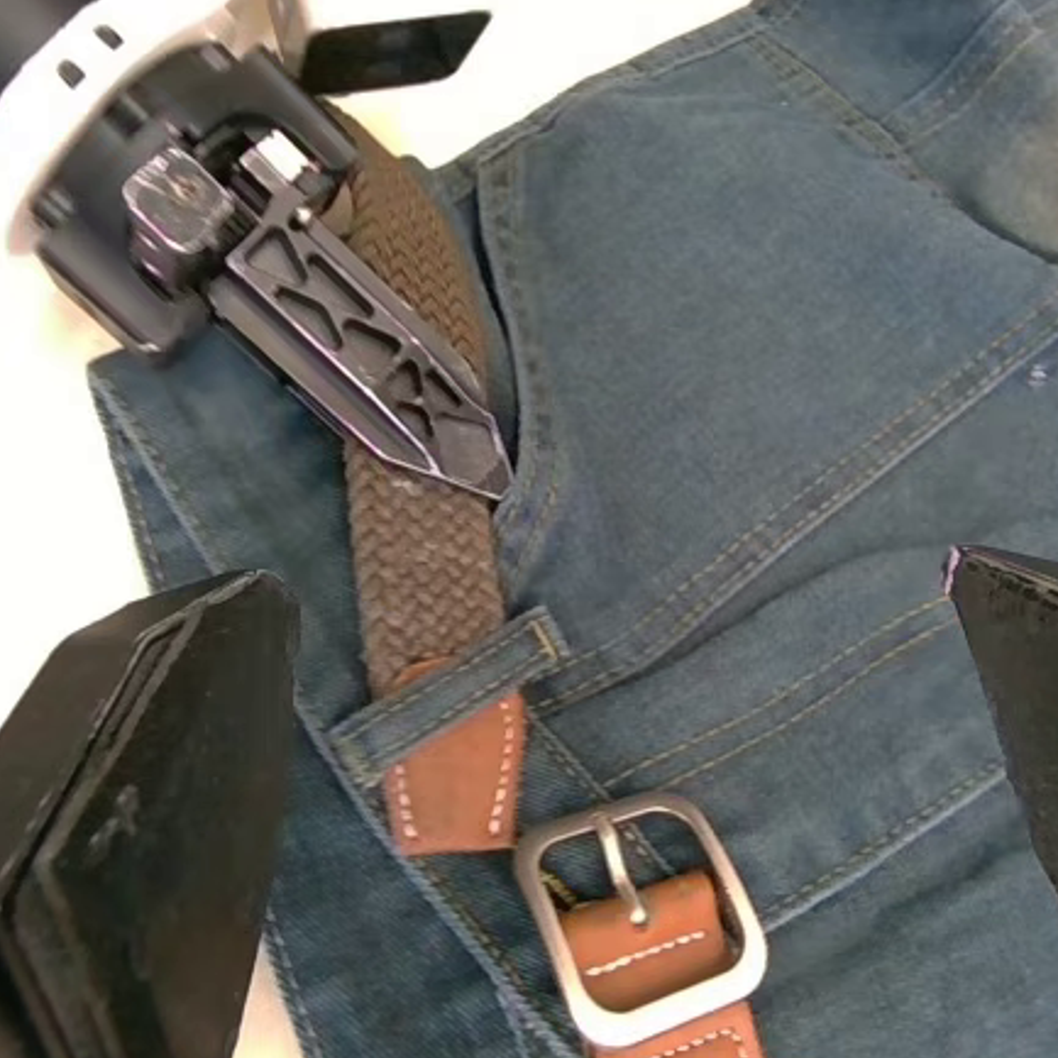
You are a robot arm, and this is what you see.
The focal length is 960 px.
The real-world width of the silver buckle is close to 38 mm.
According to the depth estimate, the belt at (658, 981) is 165 mm from the camera.
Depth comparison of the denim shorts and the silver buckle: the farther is the denim shorts.
